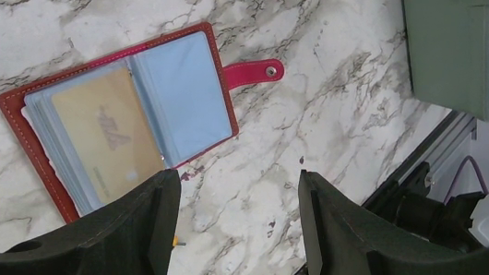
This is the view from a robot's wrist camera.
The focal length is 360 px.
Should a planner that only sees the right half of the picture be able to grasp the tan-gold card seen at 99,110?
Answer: No
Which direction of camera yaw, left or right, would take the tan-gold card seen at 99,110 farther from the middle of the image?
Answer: Right
